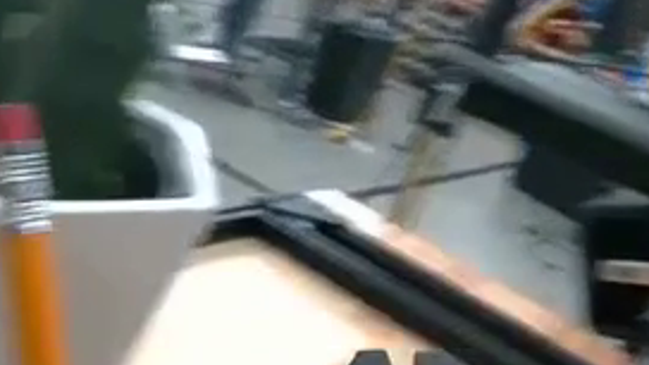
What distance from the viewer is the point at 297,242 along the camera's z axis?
0.58m

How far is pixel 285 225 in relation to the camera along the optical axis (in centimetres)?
59.2

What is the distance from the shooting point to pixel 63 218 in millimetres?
216

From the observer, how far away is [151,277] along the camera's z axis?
0.808 ft

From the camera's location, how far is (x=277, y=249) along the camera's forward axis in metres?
0.59

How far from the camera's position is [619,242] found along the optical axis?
1.076 ft

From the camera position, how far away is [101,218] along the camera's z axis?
8.78 inches

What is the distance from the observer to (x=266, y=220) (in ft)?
1.94
